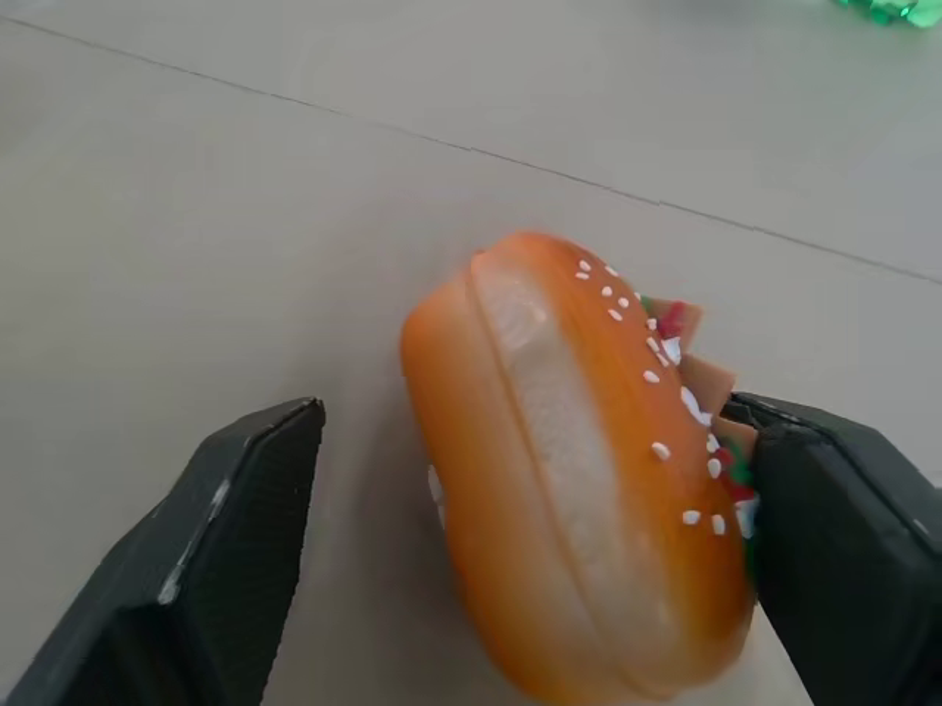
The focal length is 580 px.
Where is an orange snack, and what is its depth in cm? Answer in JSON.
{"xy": [567, 418], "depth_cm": 7.6}
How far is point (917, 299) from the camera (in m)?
0.16
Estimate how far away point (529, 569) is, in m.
0.07
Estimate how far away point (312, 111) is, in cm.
17.6
